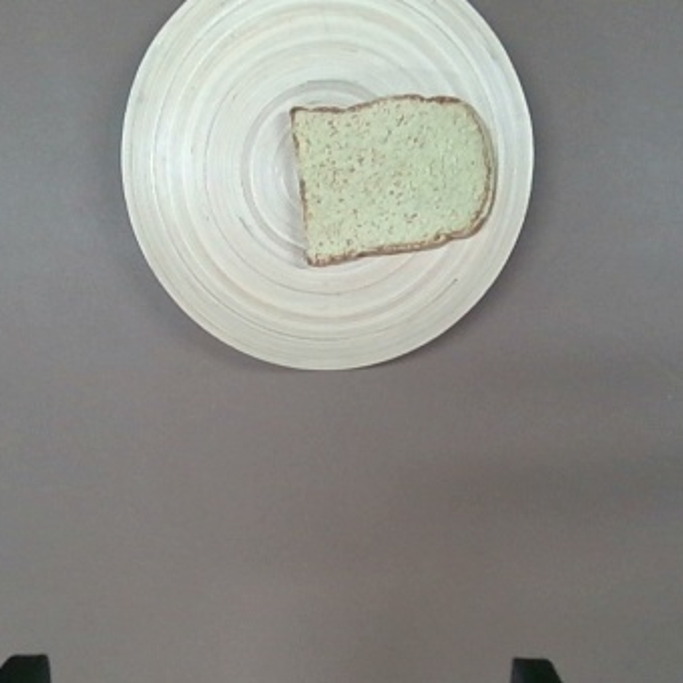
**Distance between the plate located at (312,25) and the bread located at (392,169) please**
12.2 centimetres

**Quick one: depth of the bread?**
57.6 centimetres

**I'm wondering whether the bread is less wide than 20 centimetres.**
yes

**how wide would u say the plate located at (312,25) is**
30.4 centimetres

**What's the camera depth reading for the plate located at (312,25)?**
57.3 centimetres

